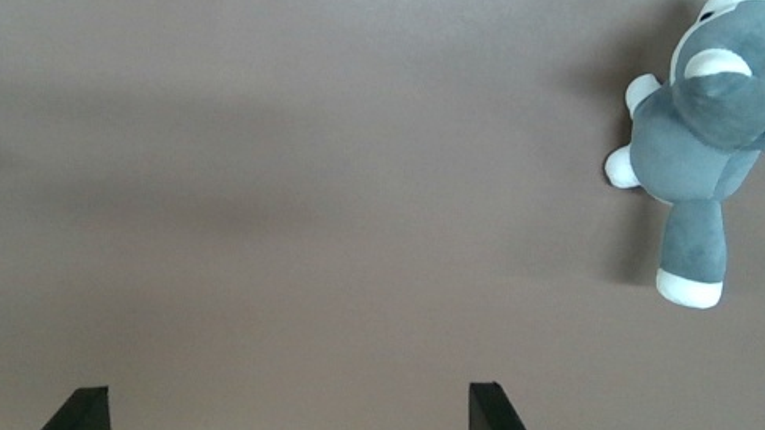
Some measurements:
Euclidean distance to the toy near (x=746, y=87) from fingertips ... 43cm
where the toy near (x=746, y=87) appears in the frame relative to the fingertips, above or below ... above
